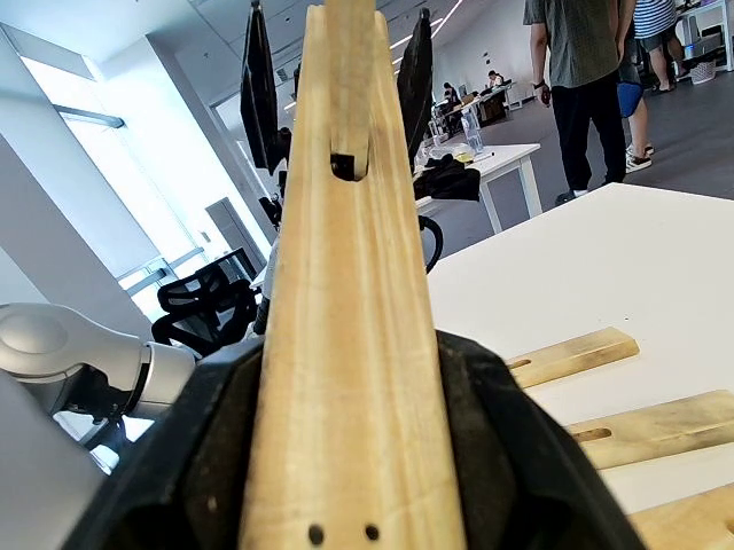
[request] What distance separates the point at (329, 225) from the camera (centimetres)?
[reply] 8.9 centimetres.
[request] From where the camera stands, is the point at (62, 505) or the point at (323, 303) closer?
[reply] The point at (323, 303).
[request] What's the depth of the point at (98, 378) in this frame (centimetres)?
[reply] 28.6 centimetres.
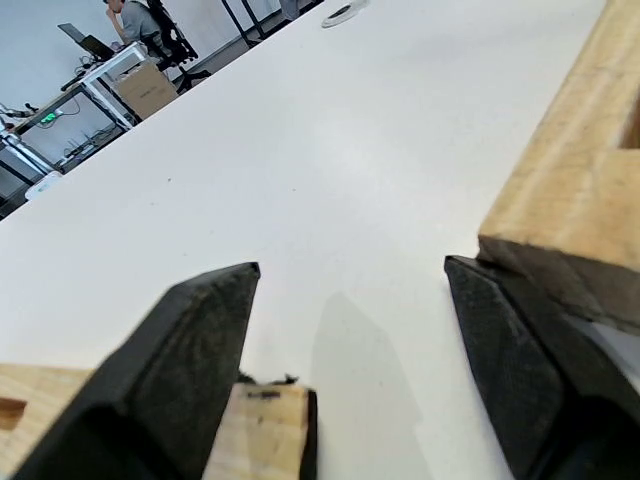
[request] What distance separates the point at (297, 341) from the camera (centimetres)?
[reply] 11.8 centimetres.
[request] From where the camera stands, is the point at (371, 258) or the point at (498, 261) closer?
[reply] The point at (498, 261).
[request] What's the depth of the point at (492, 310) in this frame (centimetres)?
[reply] 6.7 centimetres.
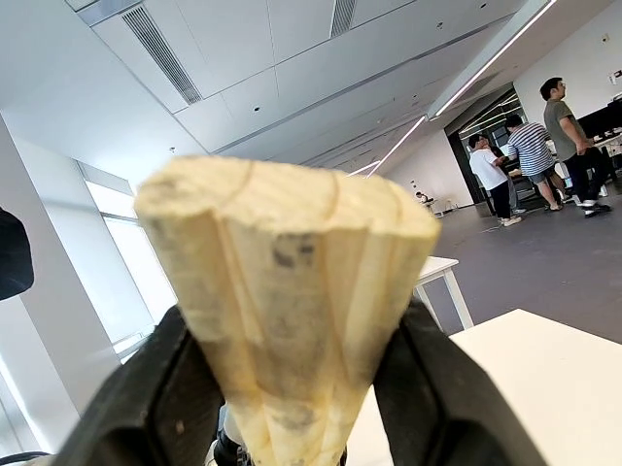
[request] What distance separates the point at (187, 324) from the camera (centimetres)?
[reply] 6.3 centimetres.
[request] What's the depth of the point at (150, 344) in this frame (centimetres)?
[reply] 6.2 centimetres.
